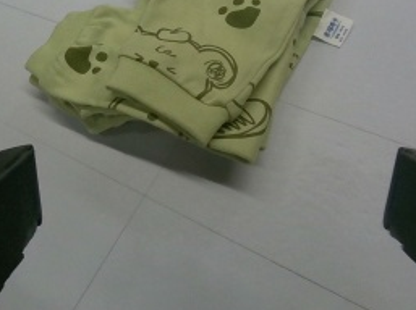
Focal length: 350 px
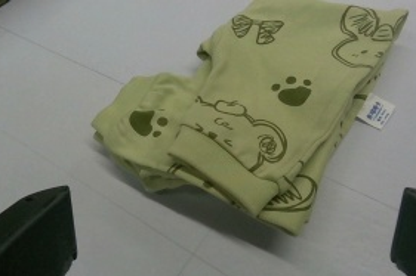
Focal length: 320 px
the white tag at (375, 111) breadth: 2.0 centimeters
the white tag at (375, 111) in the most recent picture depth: 24.0 centimeters
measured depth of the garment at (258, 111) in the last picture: 21.8 centimeters
